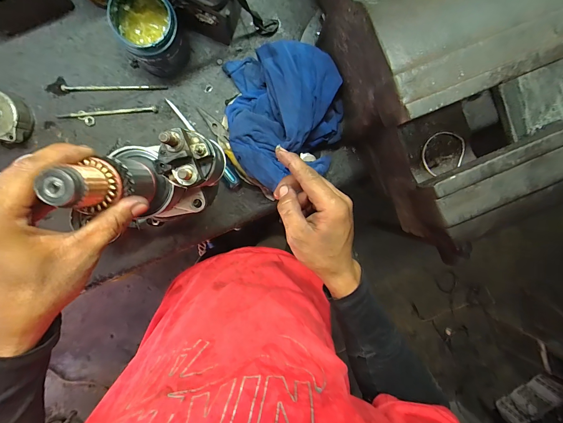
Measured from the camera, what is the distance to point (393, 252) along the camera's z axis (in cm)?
145.0

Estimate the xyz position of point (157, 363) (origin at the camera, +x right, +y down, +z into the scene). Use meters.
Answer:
(-0.127, 0.155, 0.283)

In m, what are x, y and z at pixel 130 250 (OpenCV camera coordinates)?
(-0.284, 0.073, 0.520)

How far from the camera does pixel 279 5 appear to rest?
1.661 ft

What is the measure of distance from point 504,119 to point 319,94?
1.298ft

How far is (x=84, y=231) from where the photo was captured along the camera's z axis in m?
0.22

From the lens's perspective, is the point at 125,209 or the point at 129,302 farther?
the point at 129,302

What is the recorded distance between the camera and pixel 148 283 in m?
1.35

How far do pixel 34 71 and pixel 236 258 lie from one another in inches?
18.74

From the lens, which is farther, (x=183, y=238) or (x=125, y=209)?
(x=183, y=238)

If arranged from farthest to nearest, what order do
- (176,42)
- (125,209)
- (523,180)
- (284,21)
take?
(284,21) → (176,42) → (523,180) → (125,209)

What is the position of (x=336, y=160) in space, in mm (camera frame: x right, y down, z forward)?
(107, -98, 535)

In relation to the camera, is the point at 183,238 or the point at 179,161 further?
the point at 183,238

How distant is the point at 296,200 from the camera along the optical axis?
0.30 m

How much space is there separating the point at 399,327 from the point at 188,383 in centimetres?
160.8

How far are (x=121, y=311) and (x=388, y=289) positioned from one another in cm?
139.4

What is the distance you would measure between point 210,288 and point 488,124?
2.030 ft

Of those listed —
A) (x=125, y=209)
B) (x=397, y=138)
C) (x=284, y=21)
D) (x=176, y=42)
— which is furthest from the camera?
(x=284, y=21)

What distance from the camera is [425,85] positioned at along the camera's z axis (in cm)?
26.3

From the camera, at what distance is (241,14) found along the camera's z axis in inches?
19.65

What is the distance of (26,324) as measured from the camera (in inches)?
7.64

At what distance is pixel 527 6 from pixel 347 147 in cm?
29.6

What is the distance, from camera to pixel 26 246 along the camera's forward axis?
18.5cm
